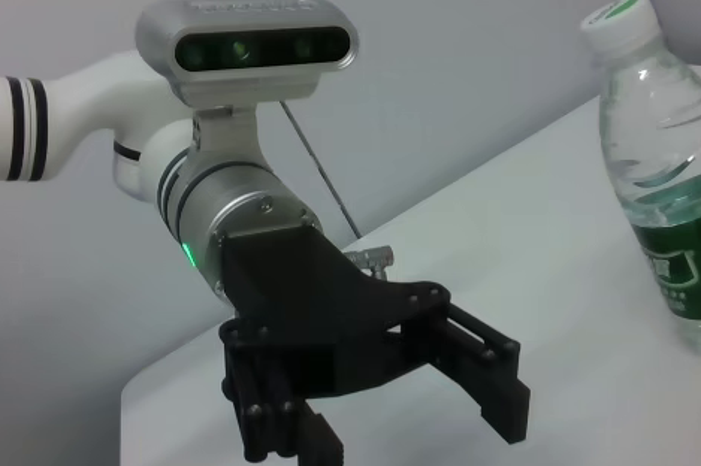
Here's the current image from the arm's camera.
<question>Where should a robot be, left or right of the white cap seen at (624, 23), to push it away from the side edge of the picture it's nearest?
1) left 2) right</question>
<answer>2)</answer>
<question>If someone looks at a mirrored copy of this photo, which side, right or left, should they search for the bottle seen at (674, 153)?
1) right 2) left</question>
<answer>2)</answer>
